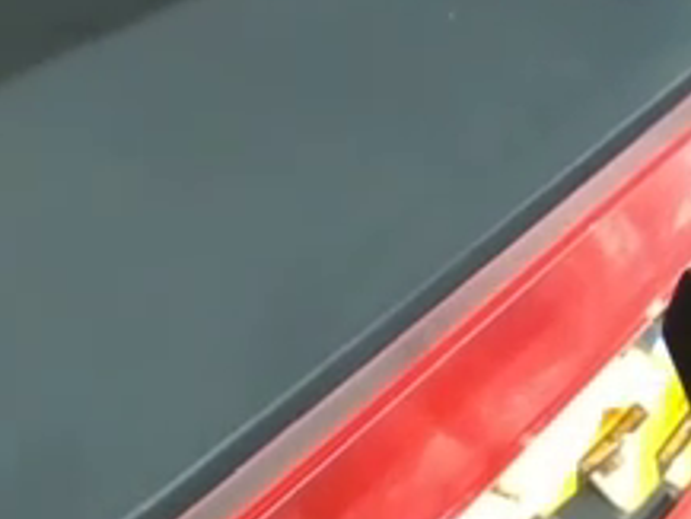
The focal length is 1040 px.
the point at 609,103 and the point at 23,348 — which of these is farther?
the point at 609,103

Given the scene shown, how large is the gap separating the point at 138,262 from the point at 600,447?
559 mm

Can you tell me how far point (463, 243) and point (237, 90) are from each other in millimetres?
88

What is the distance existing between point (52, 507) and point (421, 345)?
85 millimetres

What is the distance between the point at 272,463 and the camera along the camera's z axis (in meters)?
0.19

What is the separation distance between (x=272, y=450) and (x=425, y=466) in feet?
0.18

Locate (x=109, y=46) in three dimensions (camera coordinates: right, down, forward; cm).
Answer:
(-7.3, -6.6, 31.5)

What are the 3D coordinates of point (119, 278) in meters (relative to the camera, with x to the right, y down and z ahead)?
(-0.055, 0.004, 0.242)

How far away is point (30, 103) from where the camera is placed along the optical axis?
0.952ft

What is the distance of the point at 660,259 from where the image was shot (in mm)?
303

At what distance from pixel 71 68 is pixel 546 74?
0.14m

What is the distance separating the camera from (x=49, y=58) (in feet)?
1.01

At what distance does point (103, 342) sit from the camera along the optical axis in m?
0.23

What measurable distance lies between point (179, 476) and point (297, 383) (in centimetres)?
3.6

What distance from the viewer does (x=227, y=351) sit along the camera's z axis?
0.23m

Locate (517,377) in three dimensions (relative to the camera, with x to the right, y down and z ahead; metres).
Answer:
(0.041, 0.029, 0.258)

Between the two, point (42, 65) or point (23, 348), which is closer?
point (23, 348)

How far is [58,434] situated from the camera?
204mm

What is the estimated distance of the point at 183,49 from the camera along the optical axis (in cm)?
31.9

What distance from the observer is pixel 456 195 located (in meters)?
0.28
